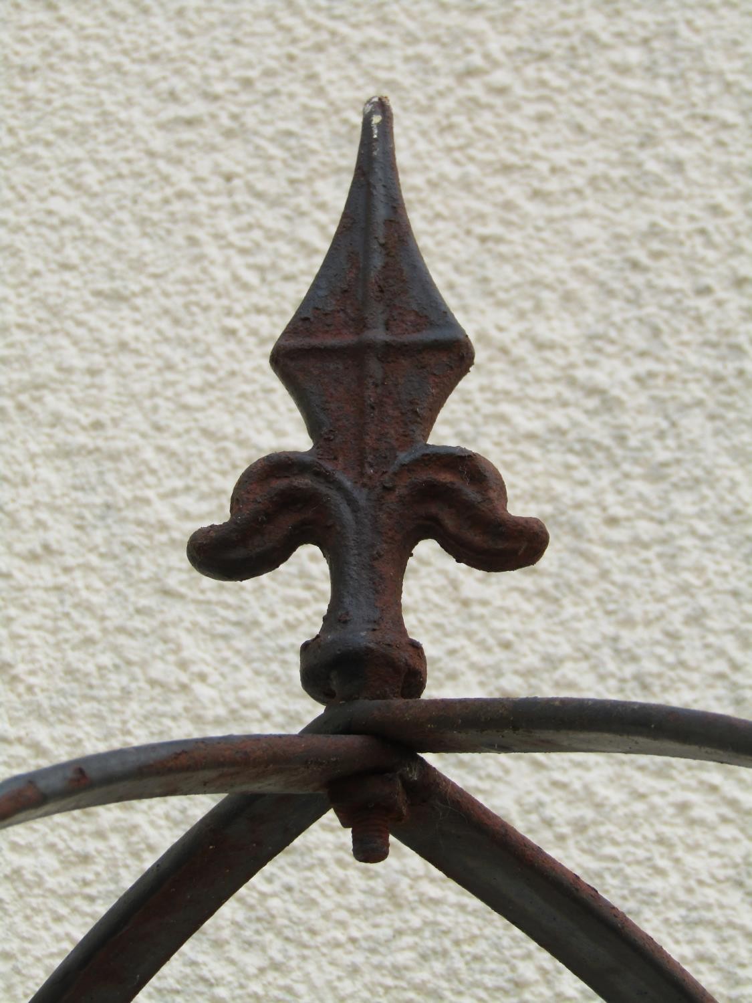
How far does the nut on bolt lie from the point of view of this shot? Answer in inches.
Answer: Around 17.0 inches.
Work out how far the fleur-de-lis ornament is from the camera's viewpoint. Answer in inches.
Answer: Around 18.5 inches.
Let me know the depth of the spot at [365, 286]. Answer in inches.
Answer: Around 19.5 inches.
